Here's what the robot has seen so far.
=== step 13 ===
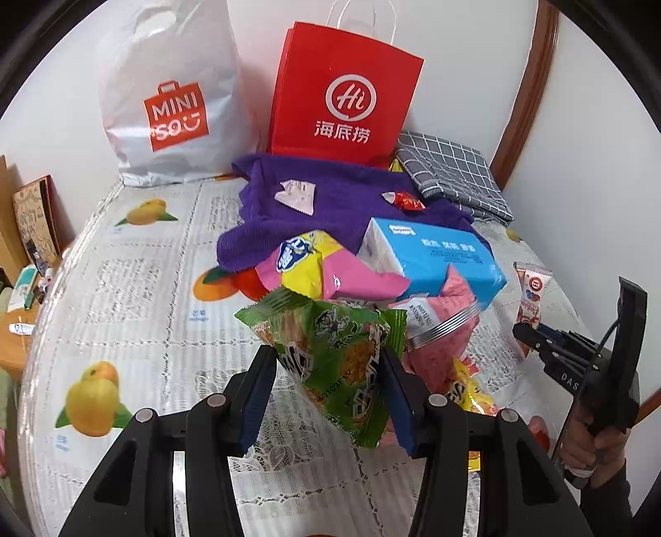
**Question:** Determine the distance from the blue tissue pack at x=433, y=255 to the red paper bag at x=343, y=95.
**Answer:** 298 mm

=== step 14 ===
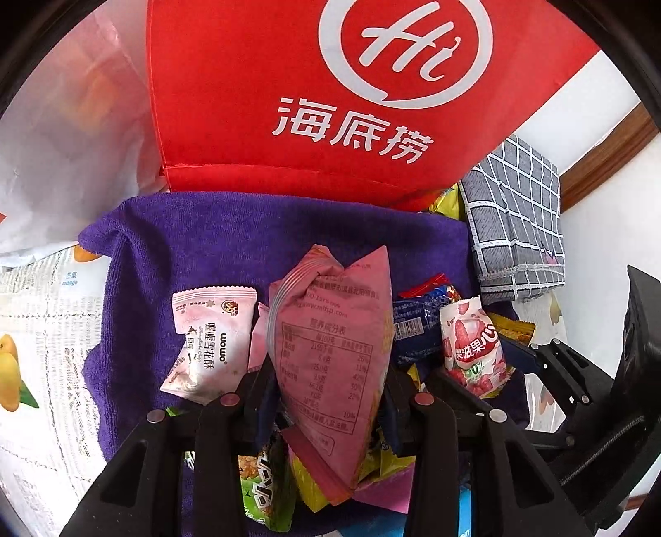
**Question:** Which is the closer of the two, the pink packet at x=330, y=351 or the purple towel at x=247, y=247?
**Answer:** the pink packet

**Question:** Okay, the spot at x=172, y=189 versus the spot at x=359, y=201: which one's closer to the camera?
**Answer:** the spot at x=172, y=189

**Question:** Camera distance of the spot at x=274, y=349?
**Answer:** 89 mm

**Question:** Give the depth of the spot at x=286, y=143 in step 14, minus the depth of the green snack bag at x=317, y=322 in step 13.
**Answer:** 28 mm

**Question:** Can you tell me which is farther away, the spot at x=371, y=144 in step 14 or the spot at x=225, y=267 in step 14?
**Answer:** the spot at x=225, y=267 in step 14

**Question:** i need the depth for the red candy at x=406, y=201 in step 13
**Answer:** 373 mm

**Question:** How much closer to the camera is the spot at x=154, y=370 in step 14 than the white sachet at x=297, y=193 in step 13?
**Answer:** 198 mm

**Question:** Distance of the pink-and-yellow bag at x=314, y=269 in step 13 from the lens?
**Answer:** 175 mm

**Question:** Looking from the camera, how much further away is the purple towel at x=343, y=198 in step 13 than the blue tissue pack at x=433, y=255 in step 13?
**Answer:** 155 mm

